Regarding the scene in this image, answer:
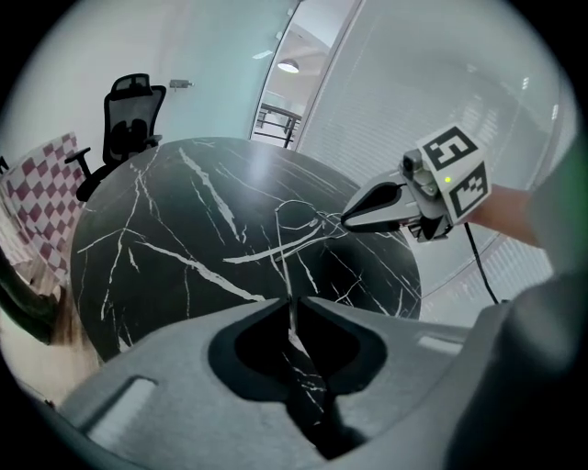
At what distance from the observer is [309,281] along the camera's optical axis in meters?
0.156

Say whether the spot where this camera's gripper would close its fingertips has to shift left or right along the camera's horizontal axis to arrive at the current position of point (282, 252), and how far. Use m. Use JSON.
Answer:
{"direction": "left", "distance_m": 0.021}

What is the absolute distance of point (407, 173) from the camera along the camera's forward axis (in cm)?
14.2

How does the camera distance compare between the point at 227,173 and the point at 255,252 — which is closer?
the point at 255,252

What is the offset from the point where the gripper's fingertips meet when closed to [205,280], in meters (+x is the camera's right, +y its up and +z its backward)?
(-0.093, 0.006, -0.007)

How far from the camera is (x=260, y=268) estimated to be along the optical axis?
0.148m

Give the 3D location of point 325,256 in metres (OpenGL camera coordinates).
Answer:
(0.047, -0.036, -0.193)

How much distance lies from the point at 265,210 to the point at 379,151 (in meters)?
0.600

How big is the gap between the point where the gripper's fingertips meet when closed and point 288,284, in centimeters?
3.8

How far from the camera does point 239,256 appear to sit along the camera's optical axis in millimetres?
149

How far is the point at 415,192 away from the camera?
0.417 feet

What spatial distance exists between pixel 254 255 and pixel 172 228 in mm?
109

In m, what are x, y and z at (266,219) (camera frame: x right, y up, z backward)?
(-0.040, 0.018, -0.207)

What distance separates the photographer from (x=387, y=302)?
16.4cm

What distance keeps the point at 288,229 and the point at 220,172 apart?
0.204 metres

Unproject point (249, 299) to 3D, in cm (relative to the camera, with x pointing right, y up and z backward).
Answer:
(-4.1, -6.5, -12.0)

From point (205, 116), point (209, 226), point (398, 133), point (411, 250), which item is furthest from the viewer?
point (205, 116)

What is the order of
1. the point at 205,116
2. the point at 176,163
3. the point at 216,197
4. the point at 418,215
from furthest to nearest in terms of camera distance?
the point at 205,116
the point at 176,163
the point at 216,197
the point at 418,215

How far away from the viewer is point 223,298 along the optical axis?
112 millimetres

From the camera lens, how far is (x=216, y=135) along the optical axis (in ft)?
4.037

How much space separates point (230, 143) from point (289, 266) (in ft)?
1.675

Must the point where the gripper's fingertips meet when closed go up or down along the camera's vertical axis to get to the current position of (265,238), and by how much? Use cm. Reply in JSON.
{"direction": "up", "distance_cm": 4.4}

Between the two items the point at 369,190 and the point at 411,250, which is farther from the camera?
the point at 411,250

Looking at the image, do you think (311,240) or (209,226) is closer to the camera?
(209,226)

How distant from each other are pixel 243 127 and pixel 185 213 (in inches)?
68.80

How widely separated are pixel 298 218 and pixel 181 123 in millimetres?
1640

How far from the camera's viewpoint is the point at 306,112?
73.5 cm
